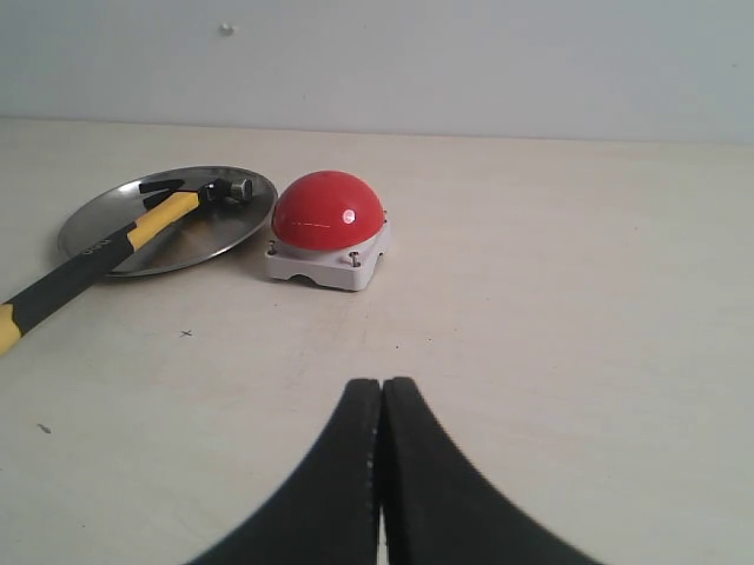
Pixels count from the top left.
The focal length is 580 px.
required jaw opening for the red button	3.3 inches.
